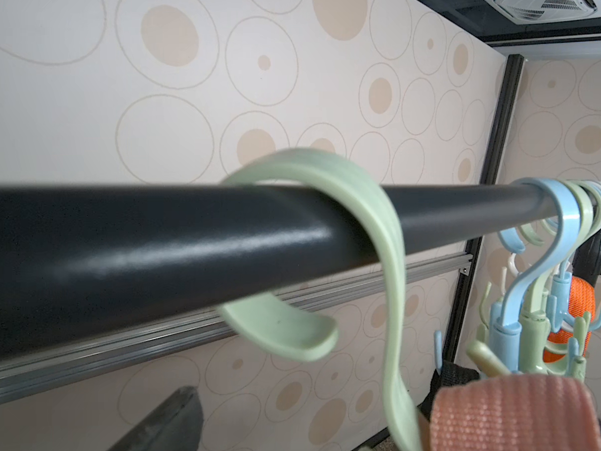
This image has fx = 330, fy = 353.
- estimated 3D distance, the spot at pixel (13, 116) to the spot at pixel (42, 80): 4.1 centimeters
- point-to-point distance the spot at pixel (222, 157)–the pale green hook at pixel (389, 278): 43.3 centimeters
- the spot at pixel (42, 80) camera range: 37.3 centimeters
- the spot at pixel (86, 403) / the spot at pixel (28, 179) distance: 27.3 centimeters
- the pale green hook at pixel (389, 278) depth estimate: 7.5 centimeters
